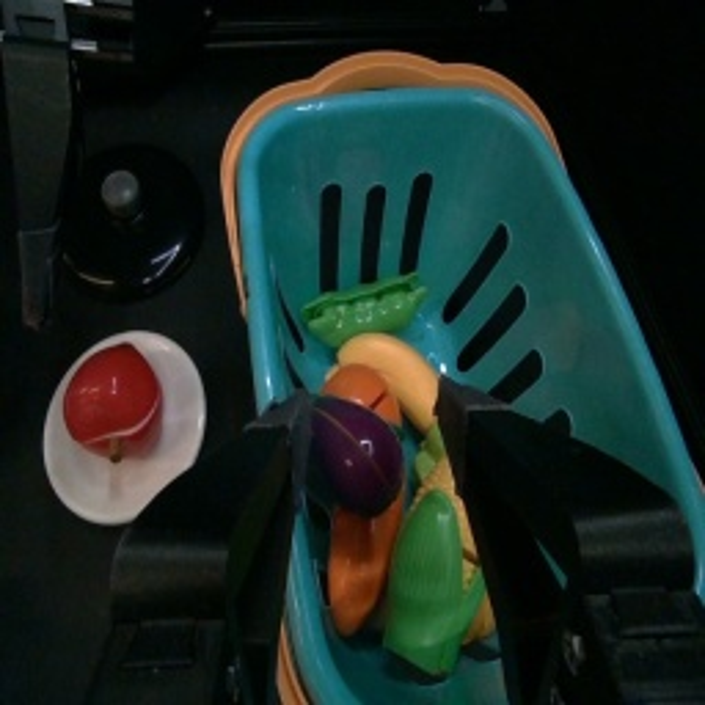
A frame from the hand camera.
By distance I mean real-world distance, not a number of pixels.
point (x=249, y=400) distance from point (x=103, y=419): 88 mm.
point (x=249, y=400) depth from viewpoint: 296 mm.
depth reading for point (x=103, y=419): 242 mm.
